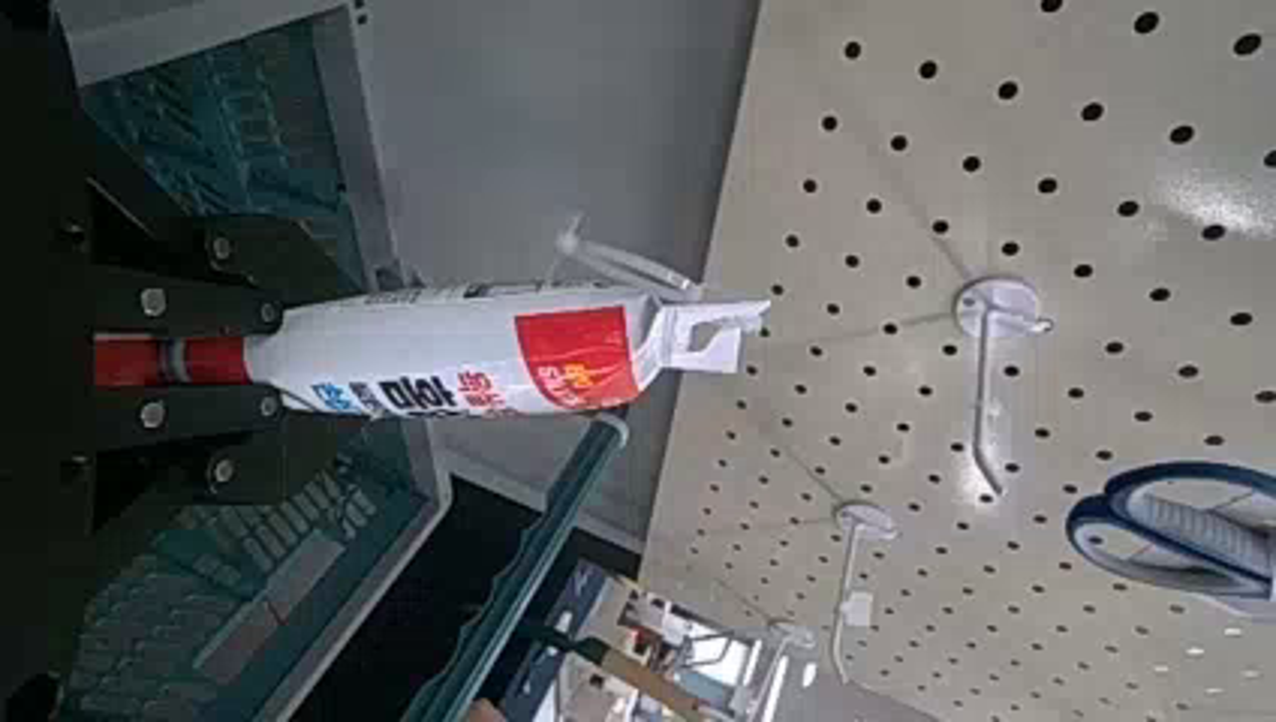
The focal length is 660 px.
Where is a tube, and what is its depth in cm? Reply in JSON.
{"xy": [452, 350], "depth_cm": 10.4}
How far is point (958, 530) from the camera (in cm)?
38.4
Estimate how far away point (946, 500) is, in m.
0.372
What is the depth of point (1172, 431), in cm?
29.0
